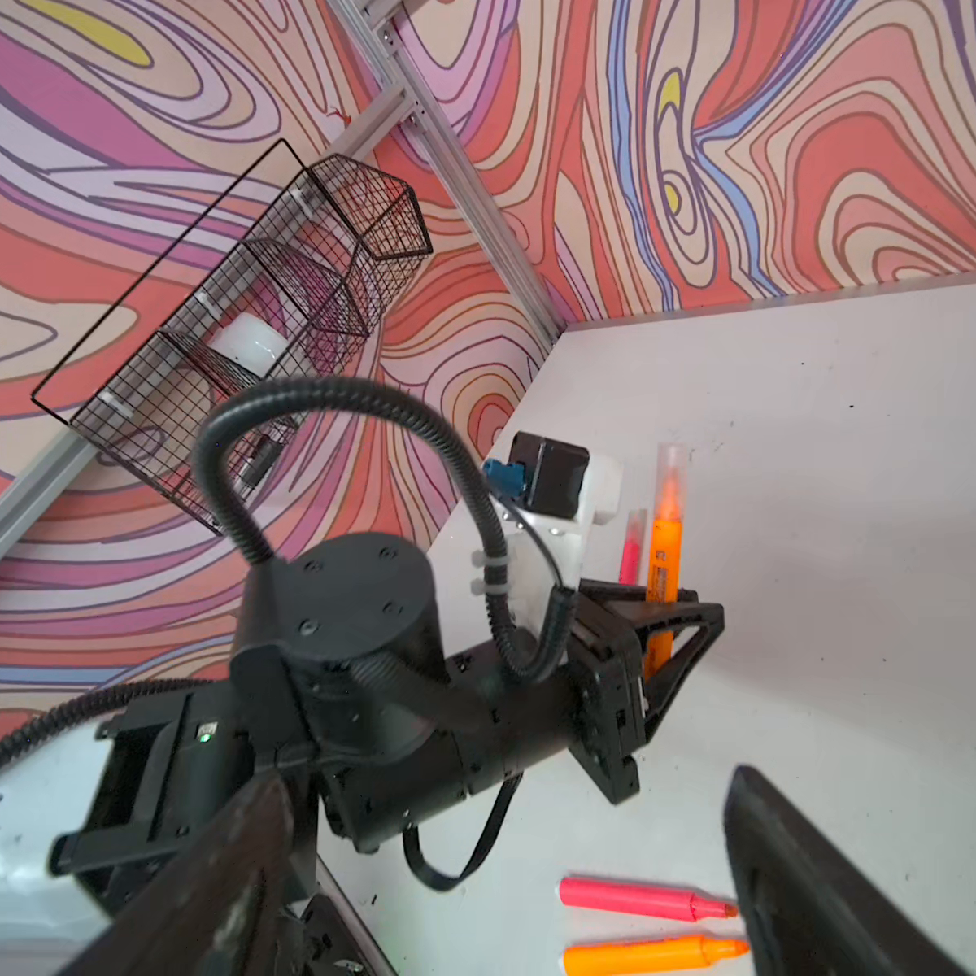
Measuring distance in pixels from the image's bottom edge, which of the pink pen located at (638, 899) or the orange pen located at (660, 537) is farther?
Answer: the orange pen
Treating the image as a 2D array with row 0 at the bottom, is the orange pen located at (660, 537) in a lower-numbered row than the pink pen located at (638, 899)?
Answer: no
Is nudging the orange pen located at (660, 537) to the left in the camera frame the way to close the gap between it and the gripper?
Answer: yes
